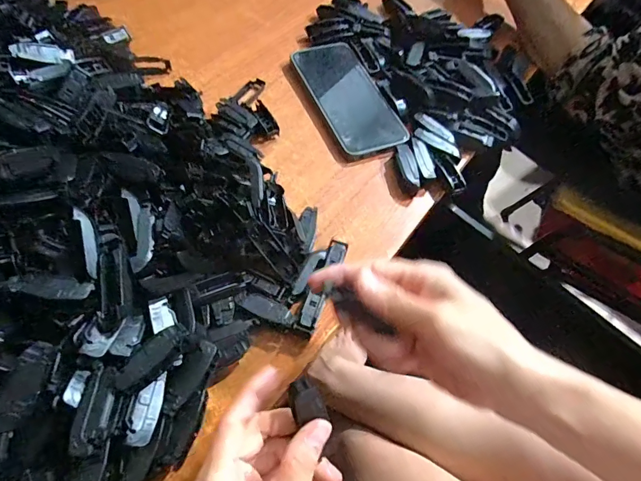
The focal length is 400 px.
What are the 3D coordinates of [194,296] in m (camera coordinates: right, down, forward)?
(-0.090, 0.040, 0.290)

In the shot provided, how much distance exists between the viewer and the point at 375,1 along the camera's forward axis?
57.3cm

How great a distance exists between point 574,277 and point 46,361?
77.7 cm

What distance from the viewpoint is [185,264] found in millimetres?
278

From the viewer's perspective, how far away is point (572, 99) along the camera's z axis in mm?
514

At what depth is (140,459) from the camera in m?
0.247

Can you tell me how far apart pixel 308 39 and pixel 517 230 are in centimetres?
87.5

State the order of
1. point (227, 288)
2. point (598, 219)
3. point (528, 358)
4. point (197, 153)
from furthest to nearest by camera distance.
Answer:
point (598, 219)
point (197, 153)
point (227, 288)
point (528, 358)

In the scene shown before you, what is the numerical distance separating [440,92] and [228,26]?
0.272 m

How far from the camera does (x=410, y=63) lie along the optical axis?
1.582 ft

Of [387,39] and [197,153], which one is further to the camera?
[387,39]

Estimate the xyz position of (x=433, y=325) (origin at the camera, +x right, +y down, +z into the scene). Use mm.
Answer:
(62, 47, 221)

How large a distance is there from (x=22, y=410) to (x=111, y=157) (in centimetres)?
17.8

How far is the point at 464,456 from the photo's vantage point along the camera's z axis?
36.6 cm

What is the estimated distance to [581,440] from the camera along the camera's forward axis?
8.81 inches

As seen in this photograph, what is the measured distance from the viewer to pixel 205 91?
0.439 metres

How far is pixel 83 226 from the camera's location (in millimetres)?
264

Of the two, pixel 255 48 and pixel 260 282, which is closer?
pixel 260 282

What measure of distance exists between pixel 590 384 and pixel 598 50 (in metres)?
0.439

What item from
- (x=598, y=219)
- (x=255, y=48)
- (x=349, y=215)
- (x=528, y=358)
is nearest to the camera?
(x=528, y=358)

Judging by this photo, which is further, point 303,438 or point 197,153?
point 197,153

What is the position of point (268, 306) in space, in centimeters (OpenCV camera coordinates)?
(-4.0, 5.1, 31.1)

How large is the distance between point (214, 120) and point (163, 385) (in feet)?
0.844
